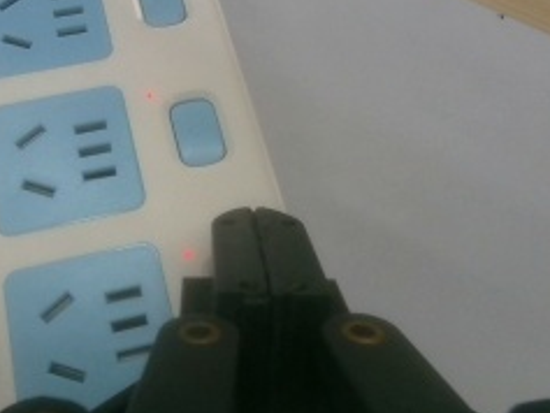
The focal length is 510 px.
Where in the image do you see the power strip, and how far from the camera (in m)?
(89,172), 0.114 m

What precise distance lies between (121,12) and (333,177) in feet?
0.253

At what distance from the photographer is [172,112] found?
0.124m

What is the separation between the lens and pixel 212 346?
69 millimetres

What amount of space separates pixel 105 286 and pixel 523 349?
4.57 inches

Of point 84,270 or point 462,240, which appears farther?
point 462,240

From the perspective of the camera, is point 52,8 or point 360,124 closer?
point 52,8

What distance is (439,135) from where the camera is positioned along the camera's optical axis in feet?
0.558

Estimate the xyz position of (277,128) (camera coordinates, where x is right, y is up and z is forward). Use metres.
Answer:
(0.000, 0.024, 0.161)

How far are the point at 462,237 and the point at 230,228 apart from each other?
9.1cm

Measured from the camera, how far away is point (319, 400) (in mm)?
79

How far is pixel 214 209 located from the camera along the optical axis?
0.117 meters

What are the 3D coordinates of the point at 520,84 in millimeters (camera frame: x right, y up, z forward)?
(82, 41, 183)

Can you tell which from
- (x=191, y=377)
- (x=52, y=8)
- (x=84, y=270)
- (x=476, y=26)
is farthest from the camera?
(x=476, y=26)

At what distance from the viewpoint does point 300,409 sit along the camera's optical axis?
82 millimetres

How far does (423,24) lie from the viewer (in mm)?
186

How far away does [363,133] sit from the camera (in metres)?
0.166

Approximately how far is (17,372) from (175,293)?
0.119 ft
